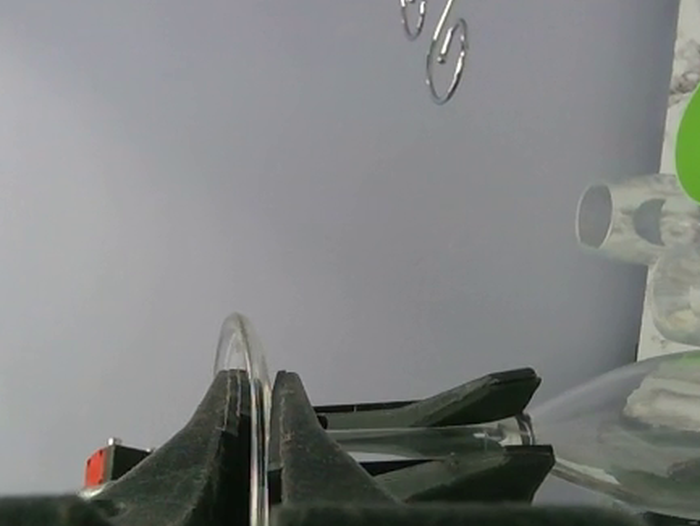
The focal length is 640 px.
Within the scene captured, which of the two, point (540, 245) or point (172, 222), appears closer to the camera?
point (172, 222)

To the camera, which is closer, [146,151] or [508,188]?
[146,151]

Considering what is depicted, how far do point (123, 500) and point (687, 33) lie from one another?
2.561 feet

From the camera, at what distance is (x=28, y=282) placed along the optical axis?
2.329ft

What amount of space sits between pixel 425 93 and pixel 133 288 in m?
0.407

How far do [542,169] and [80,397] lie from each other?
0.609 m

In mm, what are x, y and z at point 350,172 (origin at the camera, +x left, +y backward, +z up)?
(1, -744, 104)

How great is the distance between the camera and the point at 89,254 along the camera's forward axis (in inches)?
28.21

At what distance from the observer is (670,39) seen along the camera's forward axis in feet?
2.537

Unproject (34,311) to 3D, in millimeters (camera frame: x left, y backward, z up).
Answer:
(371, -713, -56)

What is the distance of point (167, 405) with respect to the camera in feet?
2.414

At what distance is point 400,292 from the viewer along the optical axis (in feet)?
2.488

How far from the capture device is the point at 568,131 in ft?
2.521

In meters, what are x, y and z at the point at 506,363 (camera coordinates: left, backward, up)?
(-0.188, -0.779, -0.122)

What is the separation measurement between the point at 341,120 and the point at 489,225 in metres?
0.211

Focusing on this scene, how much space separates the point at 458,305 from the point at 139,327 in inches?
14.91

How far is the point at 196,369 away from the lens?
0.737 metres

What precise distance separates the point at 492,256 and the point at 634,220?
29.2 cm

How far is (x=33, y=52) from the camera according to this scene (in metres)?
0.698

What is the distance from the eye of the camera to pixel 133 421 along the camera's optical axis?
28.84 inches

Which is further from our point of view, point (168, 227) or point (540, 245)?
point (540, 245)
